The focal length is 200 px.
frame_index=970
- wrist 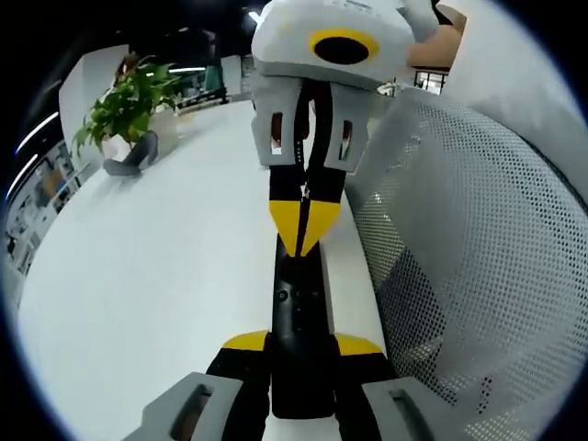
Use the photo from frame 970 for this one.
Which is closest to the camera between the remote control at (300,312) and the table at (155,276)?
remote control
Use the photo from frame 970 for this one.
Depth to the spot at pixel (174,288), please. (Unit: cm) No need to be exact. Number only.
15
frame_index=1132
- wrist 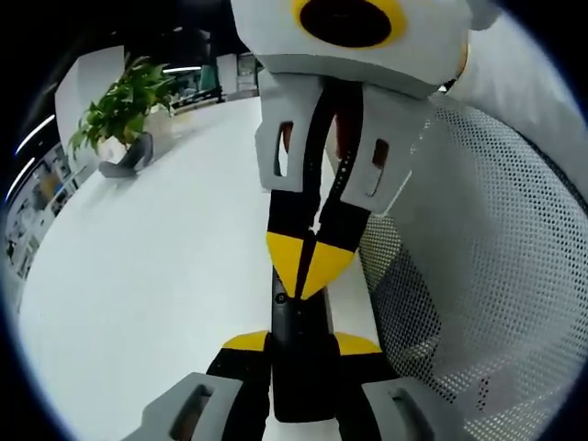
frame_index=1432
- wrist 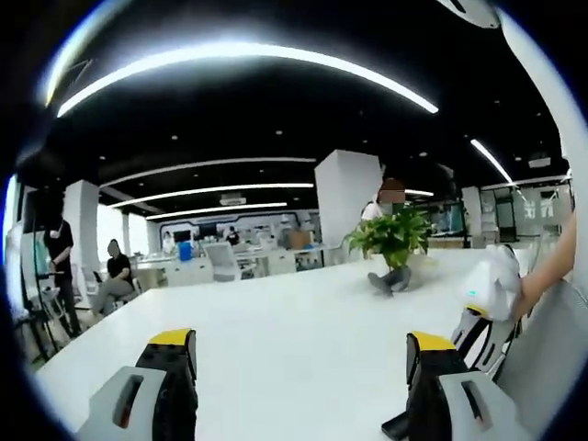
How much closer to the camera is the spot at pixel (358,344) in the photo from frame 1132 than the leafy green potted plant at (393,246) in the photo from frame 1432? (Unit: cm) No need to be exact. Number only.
59
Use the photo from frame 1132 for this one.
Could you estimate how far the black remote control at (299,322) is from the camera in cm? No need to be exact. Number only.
11
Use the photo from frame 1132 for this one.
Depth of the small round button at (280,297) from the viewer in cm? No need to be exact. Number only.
12
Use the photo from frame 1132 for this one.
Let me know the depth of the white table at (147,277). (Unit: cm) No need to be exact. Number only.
15
